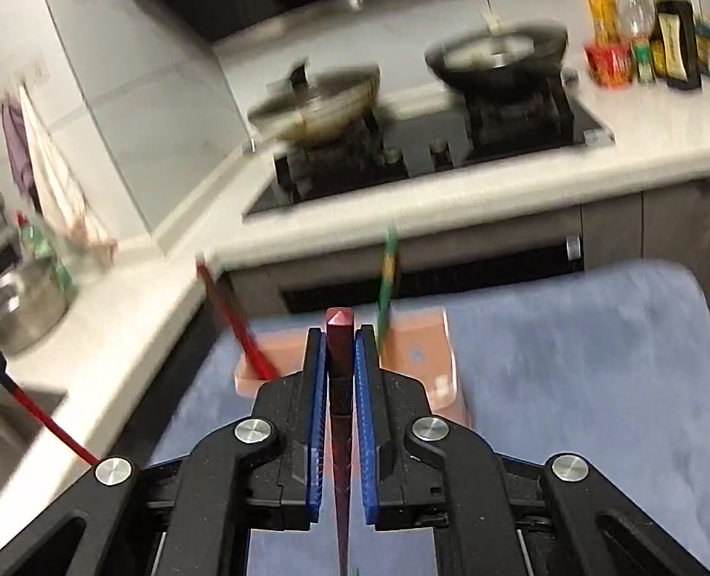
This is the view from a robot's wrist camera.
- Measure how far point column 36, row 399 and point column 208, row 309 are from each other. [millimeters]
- 368 mm
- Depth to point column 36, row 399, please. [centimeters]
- 60 cm
